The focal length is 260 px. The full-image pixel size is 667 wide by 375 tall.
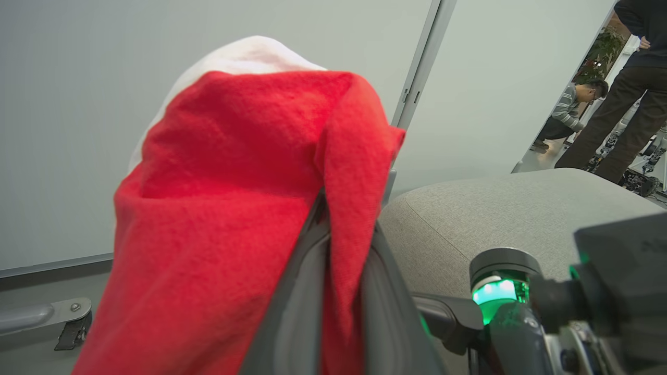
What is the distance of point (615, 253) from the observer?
0.07 meters

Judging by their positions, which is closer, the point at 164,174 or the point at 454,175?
the point at 164,174

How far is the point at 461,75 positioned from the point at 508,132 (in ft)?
1.67

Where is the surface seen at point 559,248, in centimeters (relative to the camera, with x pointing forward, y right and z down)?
(42.5, 38.7, 11.9)

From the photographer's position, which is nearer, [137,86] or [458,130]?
[137,86]

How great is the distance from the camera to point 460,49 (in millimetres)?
710

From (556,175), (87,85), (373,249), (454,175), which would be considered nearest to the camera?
(373,249)

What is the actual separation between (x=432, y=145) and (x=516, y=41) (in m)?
0.42

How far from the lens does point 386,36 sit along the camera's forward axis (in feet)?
1.91

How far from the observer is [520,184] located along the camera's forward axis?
64.6 centimetres

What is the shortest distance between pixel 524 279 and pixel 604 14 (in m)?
1.50

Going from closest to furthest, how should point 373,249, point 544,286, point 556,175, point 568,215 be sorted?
point 373,249, point 544,286, point 568,215, point 556,175

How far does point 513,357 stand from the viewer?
0.10 meters

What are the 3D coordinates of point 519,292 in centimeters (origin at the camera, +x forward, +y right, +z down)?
(13.4, 10.0, 6.2)

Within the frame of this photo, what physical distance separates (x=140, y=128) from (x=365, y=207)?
0.51 meters

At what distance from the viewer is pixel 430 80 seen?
72.1 centimetres

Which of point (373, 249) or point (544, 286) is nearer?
point (373, 249)

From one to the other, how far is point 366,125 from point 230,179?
58 millimetres

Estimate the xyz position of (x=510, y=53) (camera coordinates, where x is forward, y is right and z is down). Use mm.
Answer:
(823, 584, -419)

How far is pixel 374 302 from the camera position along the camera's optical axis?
64mm

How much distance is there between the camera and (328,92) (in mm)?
99

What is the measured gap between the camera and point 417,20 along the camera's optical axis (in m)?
0.60

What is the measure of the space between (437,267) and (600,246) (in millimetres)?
382
